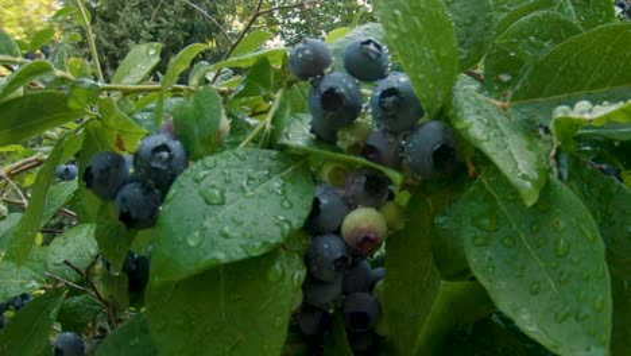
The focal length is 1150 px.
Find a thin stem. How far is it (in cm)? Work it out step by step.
Pixel: (266, 120)
Opposite edges: (240, 147), (285, 89)
Size in the image = sqrt((285 - 240)^2 + (147 - 89)^2) = 73 px
Physical size ≈ 2.0 cm
Depth = focal length * physical size / size in the image = 1150 * 2.0 / 73 = 31.5 cm
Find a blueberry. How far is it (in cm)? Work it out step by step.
Pixel: (430, 150)
Opposite edges: (419, 177), (441, 122)
Size in the image = sqrt((441 - 419)^2 + (177 - 122)^2) = 59 px
Physical size ≈ 1.4 cm
Depth = focal length * physical size / size in the image = 1150 * 1.4 / 59 = 27.3 cm
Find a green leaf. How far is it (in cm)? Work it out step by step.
Pixel: (229, 211)
Opposite edges: (151, 256), (308, 166)
Size in the image = sqrt((308 - 151)^2 + (256 - 166)^2) = 181 px
Physical size ≈ 4.3 cm
Depth = focal length * physical size / size in the image = 1150 * 4.3 / 181 = 27.3 cm
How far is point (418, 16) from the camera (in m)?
0.285
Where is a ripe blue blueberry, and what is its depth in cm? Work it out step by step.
Pixel: (395, 104)
Opposite edges: (390, 73), (401, 131)
Size in the image = sqrt((401 - 390)^2 + (131 - 73)^2) = 59 px
Physical size ≈ 1.5 cm
Depth = focal length * physical size / size in the image = 1150 * 1.5 / 59 = 29.2 cm
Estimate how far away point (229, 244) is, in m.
0.266
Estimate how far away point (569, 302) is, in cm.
25.6
